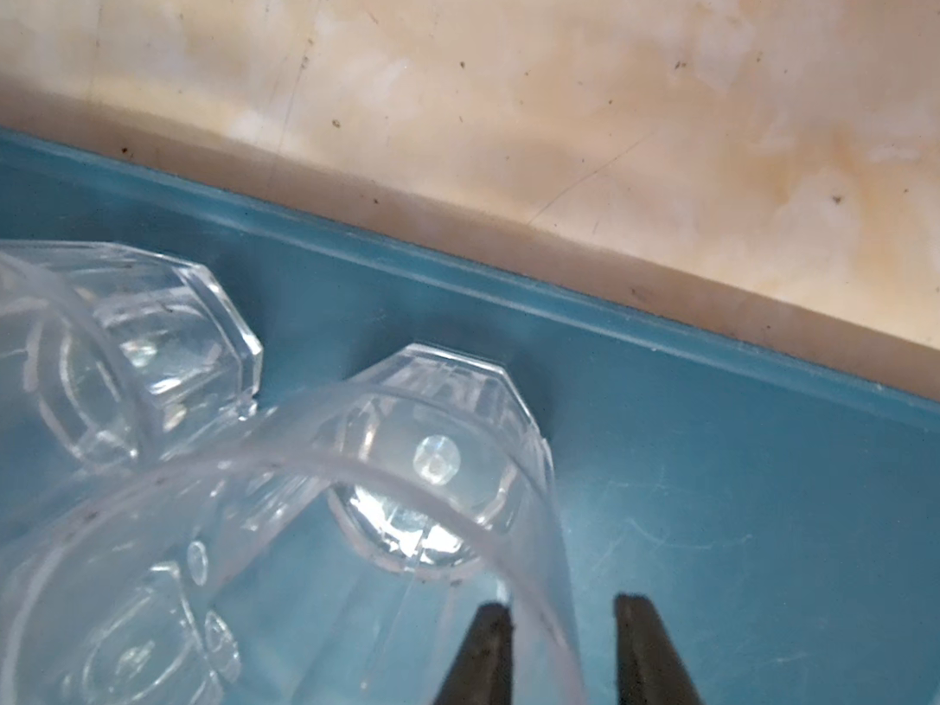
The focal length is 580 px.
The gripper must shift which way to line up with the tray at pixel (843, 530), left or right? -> right
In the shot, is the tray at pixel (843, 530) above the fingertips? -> yes
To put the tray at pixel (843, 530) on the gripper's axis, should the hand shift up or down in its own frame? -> down
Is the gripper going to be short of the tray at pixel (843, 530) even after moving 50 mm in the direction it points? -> yes
